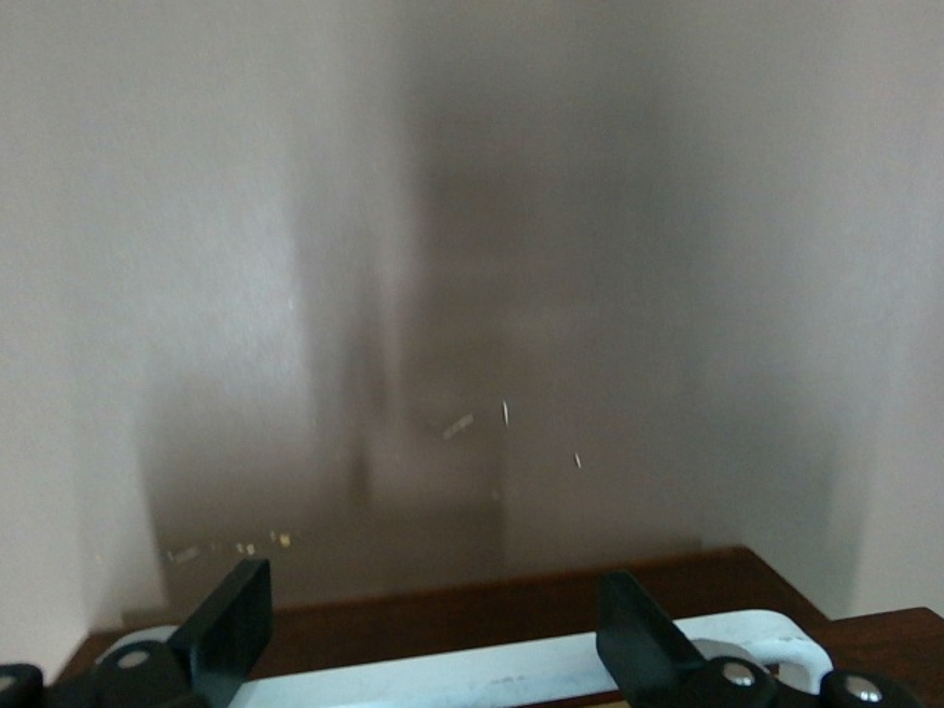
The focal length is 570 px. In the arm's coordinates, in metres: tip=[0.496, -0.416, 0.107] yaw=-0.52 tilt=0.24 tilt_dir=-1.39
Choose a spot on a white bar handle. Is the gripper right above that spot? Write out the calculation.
White bar handle: pixel (487, 673)
Where the gripper would land: (417, 429)
Gap right in the image ~ 0.009 m
Gap up in the image ~ -0.009 m
Image right, in the arm's axes = (cos(yaw), sin(yaw)) = (cos(-0.52), sin(-0.52)) = (0.868, -0.497)
Image up, in the arm's axes = (-sin(yaw), cos(yaw)) = (0.497, 0.868)
Move = gap right * image right + gap up * image up = 0.009 * (0.868, -0.497) + (-0.009) * (0.497, 0.868) = (0.003, -0.012) m
New position = tip + move = (0.496, -0.416) + (0.003, -0.012) = (0.499, -0.428) m
Distance to move = sqrt(0.003**2 + (-0.012)**2) = 0.012 m
Lined up (within 0.02 m)? 0.012 < 0.02, so yes
